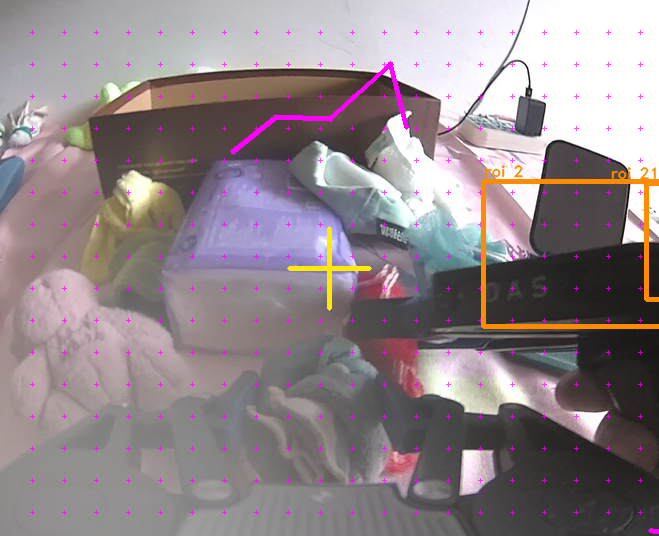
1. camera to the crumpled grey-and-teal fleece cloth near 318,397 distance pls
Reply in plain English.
I'd estimate 12.2cm.
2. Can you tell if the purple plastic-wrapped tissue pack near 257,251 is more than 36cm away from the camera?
no
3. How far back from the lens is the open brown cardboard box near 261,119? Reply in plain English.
28.2cm or so.
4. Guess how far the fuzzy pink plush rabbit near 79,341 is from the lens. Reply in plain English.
Roughly 15.4cm.
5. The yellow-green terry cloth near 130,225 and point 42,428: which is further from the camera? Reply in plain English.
the yellow-green terry cloth near 130,225
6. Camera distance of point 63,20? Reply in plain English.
Approximately 51.5cm.
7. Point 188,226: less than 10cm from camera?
no
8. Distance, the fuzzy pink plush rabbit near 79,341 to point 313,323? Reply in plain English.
About 12.4cm, straight-line.
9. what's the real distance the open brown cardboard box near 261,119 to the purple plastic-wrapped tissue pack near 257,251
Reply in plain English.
Around 14.7cm.
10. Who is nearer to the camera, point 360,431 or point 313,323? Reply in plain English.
Point 360,431 is in front.
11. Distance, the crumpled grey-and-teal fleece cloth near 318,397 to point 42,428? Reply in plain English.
That's roughly 12.9cm.
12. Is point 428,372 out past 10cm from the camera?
yes
